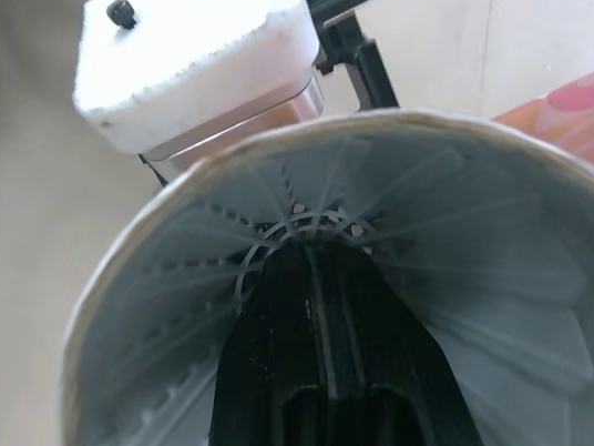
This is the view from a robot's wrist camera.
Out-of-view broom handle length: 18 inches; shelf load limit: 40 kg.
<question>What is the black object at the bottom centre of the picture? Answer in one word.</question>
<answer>Gripper</answer>
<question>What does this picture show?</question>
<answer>A black gripper reaches into a round, grey, ribbed hollow object, with a white boxy item at the upper left and something pink and orange at the right edge.</answer>
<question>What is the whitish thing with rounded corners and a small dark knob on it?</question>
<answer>It looks like a box-shaped item with a white top, but I can't tell exactly what it is.</answer>
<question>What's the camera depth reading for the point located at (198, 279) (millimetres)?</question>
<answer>80</answer>
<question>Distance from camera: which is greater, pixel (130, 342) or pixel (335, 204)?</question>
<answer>pixel (335, 204)</answer>
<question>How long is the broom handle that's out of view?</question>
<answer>The broom handle is 18 inches long.</answer>
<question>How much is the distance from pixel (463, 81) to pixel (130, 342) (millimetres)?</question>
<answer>310</answer>
